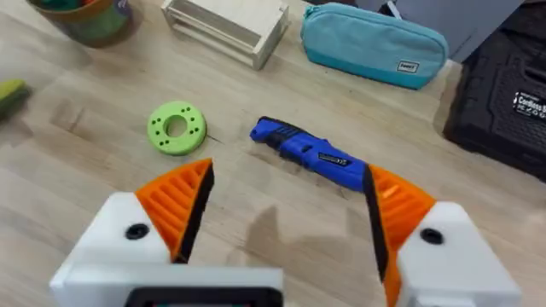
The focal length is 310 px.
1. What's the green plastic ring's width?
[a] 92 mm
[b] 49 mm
a
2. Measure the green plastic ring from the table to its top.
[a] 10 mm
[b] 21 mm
b
